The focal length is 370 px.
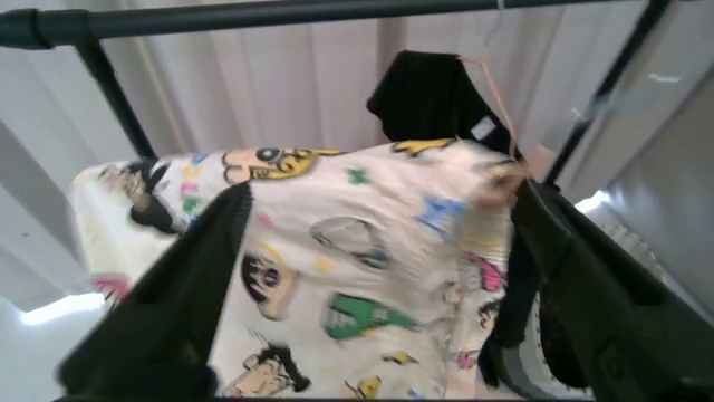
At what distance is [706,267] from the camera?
1.393 metres

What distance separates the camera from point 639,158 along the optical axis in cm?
155.2

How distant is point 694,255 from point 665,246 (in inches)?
4.00

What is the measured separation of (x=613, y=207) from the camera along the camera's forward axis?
170.9 centimetres

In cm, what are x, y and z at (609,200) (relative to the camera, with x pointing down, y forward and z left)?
(0.0, 172.3, -123.3)

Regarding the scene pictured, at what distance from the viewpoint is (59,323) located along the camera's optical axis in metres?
1.280

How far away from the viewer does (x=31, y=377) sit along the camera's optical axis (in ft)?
3.832

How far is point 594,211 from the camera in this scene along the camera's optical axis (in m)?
1.687

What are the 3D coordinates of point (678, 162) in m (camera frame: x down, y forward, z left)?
(-0.150, 1.425, -1.296)

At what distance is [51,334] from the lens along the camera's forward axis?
4.117 ft

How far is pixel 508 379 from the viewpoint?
1085 mm

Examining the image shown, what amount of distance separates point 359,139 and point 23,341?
1.334 metres

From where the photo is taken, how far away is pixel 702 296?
4.656 feet

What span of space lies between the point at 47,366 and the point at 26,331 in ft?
0.580

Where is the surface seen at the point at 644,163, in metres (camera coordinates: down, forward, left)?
(-0.158, 1.546, -1.257)
